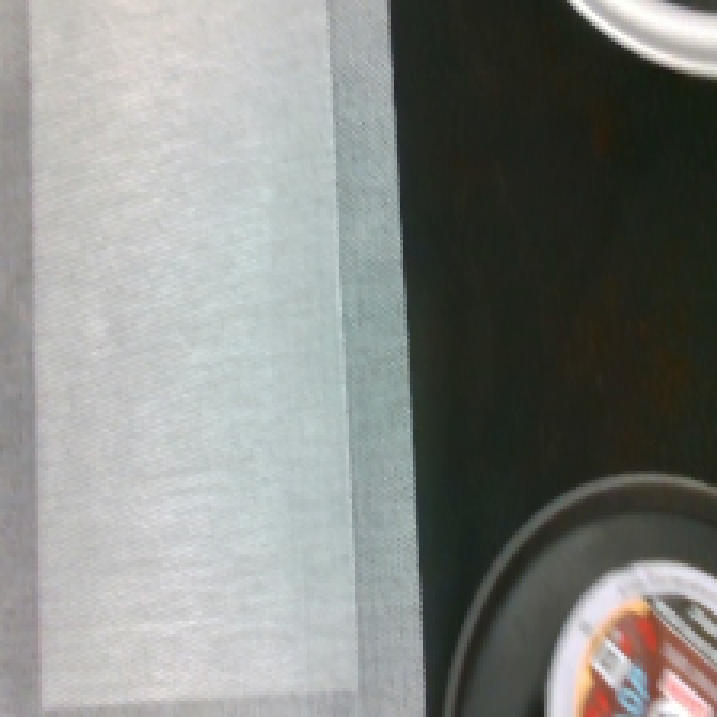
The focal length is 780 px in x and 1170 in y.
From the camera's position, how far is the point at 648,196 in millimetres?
457

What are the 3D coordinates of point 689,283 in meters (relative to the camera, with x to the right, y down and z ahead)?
(0.180, -0.029, 0.448)

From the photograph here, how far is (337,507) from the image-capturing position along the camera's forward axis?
0.495 meters

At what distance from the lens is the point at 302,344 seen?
50.8 cm

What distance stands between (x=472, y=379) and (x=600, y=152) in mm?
116

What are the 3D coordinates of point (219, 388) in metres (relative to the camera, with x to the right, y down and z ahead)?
(-0.100, 0.013, 0.522)

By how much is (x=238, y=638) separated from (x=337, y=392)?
0.124 m

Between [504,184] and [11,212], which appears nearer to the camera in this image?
[504,184]

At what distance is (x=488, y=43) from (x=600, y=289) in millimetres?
123

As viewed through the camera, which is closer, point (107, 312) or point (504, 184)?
point (504, 184)

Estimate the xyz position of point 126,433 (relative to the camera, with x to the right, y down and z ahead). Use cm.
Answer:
(-16.6, 3.4, 53.8)

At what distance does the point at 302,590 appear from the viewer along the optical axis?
19.59 inches

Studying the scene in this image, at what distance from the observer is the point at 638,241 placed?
18.00 inches

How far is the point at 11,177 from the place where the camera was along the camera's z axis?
0.575 metres

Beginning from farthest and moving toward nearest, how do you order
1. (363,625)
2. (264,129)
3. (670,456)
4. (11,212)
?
(11,212) → (264,129) → (363,625) → (670,456)

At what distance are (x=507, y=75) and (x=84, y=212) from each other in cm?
29.8

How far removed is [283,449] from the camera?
0.507m

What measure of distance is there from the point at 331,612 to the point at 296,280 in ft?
0.472

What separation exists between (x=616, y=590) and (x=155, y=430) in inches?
15.90

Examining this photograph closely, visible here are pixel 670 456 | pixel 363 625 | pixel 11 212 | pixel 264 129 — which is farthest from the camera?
pixel 11 212

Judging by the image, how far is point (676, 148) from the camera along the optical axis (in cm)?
45.4

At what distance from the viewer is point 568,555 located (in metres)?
0.208

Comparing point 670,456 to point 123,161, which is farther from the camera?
point 123,161
